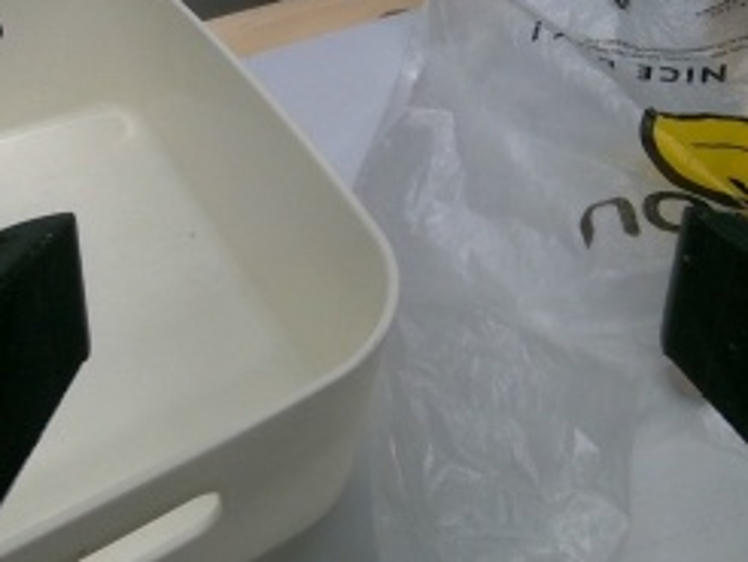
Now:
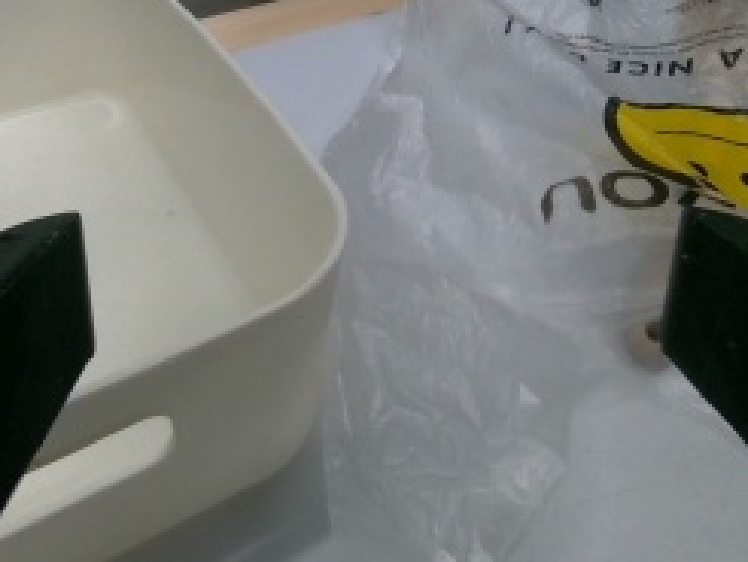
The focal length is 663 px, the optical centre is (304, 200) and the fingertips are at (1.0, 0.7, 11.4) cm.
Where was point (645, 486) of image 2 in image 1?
[704, 536]
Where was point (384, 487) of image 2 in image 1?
[441, 552]
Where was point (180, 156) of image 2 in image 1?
[201, 177]
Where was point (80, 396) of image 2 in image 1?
[132, 486]
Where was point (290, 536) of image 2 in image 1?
out of view
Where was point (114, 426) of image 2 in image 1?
[164, 508]
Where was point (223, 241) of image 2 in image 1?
[250, 270]
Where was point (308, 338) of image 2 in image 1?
[356, 399]
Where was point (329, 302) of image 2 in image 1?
[378, 358]
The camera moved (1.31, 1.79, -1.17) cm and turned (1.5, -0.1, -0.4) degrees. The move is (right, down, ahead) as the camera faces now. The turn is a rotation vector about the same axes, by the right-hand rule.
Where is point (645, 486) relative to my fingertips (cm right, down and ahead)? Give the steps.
Same point in image 1: (704, 536)
Lens distortion: small
Without the rotation = (704, 536) rotated by (-1.5, 0.1, 0.4) degrees = (709, 561)
Shift in y = 561 - 486 = 75 px
Pixels from centre = 561 - 200 = 361 px
Depth = (focal length · move down - pixels from centre · move ahead) / shift = (663 · 1.79 - 361 · (-1.17)) / 75 = (1186.77 - (-422.37)) / 75 = 1609.14 / 75 = 21.5 cm
Right of the camera ≈ 11.2 cm
Down from the camera ≈ 9.4 cm
From the fingertips = (right, down, depth) - fingertips = (11.2, 9.4, 21.5) - (1.0, 0.7, 11.4) = (10.2, 8.7, 10.1) cm
Is that point where the fingertips would close? no
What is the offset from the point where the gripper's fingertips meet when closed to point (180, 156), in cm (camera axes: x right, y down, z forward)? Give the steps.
Same point in image 1: (201, 177)
Lens distortion: small
Without the rotation = (201, 177) rotated by (-1.5, 0.1, 0.4) degrees = (202, 194)
Shift in y = 194 - 156 = 38 px
Pixels from centre = 194 - 200 = -6 px
Depth = (focal length · move down - pixels from centre · move ahead) / shift = (663 · 1.79 - (-6) · (-1.17)) / 38 = (1186.77 - 7.02) / 38 = 1179.75 / 38 = 31.0 cm
Right of the camera = (x - centre x) · depth / focal length = (180 - 304) · 31.0 / 663 = -5.8 cm
Down from the camera = (y - centre y) · depth / focal length = (156 - 200) · 31.0 / 663 = -2.1 cm
From the fingertips = (right, down, depth) - fingertips = (-5.8, -2.1, 31.0) - (1.0, 0.7, 11.4) = (-6.8, -2.8, 19.6) cm
Is that point where the fingertips would close? no
